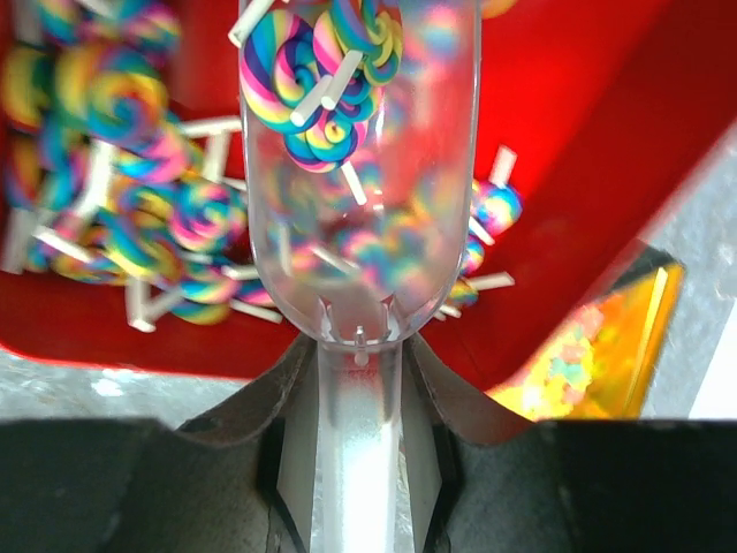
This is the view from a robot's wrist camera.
Q: How far does the camera sit from point column 386, row 381? [cm]
A: about 12 centimetres
Q: How far does the camera sit from point column 203, row 395? [cm]
A: about 22 centimetres
Q: How far does the camera sit from point column 233, row 190? [cm]
A: about 15 centimetres
Q: How far does the camera sit from point column 589, row 409? [cm]
A: about 36 centimetres
Q: How far does the camera sit from point column 699, row 240? [cm]
A: about 35 centimetres
Q: How far does the camera sit from point column 275, row 23? [cm]
A: about 10 centimetres
Q: Point column 726, row 351 — depth? [cm]
A: about 48 centimetres
